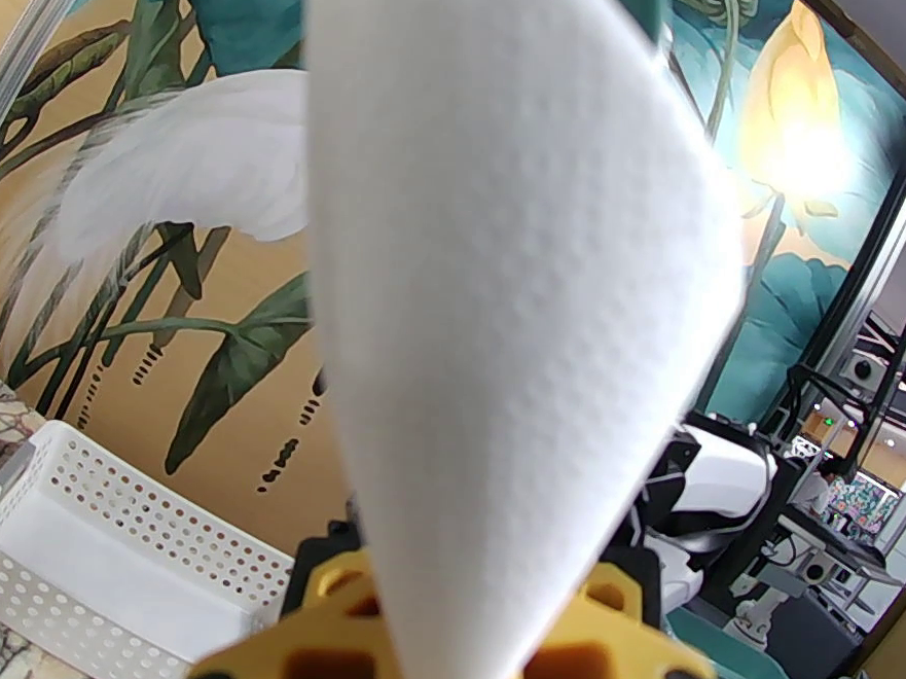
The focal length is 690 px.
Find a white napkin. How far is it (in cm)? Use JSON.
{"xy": [526, 242], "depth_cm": 5.0}
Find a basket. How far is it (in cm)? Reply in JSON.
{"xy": [86, 557], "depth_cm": 50.6}
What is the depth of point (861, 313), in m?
0.73
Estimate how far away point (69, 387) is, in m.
0.72
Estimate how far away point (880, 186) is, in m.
0.75
